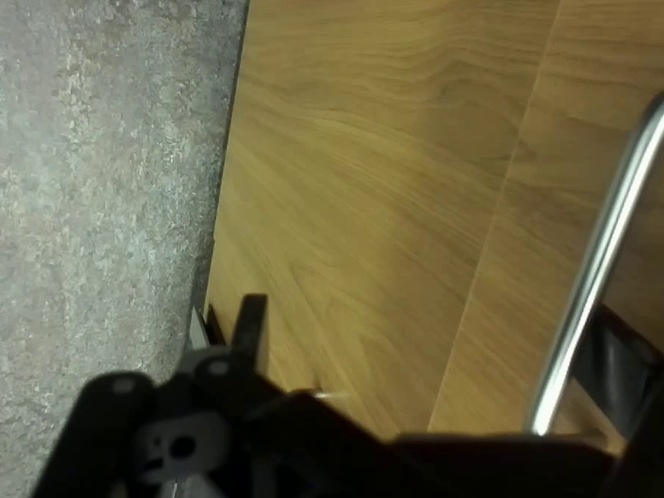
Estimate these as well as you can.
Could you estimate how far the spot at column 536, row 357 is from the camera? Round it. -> 21 cm.
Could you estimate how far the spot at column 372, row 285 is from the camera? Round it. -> 35 cm.
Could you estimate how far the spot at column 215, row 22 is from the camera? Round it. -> 77 cm.
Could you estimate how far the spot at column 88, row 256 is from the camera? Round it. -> 83 cm.
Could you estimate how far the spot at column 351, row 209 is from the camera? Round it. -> 39 cm.
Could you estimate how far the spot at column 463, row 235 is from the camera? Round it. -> 27 cm.
